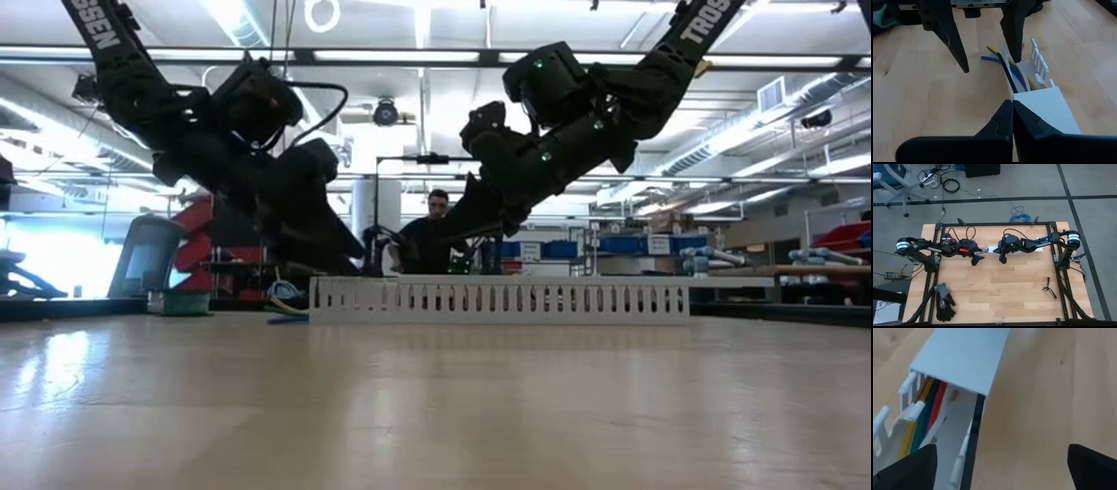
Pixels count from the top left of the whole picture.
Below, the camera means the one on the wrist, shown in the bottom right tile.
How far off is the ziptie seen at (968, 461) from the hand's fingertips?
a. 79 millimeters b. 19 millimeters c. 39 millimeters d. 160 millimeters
b. 19 millimeters
